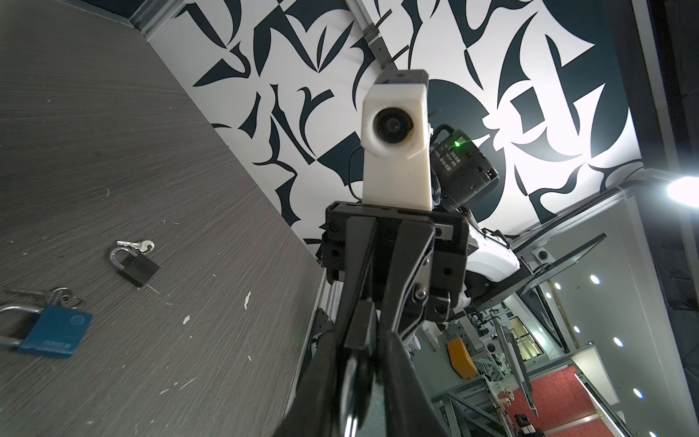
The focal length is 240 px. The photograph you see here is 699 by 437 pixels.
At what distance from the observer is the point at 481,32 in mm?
589

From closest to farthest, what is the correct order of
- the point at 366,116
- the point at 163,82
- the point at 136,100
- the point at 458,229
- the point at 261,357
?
the point at 366,116
the point at 458,229
the point at 261,357
the point at 136,100
the point at 163,82

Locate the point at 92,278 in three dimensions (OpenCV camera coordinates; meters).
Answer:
(-0.295, 0.072, 0.270)

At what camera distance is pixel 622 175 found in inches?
27.05

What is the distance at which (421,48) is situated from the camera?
0.604 m

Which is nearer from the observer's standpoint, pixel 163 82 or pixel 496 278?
pixel 496 278

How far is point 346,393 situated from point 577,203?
92.4cm

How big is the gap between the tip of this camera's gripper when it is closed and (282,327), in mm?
448

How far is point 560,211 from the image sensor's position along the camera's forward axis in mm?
729

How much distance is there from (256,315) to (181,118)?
1.388 feet

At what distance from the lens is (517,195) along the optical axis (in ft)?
2.357

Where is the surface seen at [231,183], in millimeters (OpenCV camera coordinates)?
(-295, -56, 569)

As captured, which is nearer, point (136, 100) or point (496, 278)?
point (496, 278)

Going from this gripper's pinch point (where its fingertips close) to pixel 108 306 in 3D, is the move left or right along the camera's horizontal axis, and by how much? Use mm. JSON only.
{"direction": "left", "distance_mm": 276}

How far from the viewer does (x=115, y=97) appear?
16.18 inches

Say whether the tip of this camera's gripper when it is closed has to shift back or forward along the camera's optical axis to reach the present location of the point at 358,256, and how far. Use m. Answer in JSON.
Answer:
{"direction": "forward", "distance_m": 0.040}

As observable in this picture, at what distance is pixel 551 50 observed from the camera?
1.952ft

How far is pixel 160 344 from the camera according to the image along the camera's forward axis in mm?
295

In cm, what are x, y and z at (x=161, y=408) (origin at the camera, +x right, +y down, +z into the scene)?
(-21.6, 20.4, 26.7)

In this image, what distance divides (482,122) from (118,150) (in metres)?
0.766

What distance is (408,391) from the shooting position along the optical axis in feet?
0.210

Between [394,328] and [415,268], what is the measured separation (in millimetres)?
33

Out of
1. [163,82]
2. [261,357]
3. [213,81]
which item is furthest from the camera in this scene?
[213,81]

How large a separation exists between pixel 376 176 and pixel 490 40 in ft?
2.105

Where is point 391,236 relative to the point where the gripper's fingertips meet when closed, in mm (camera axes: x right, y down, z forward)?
(22, -35, 61)

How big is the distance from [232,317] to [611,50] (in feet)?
3.253

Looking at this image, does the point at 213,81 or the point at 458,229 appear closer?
the point at 458,229
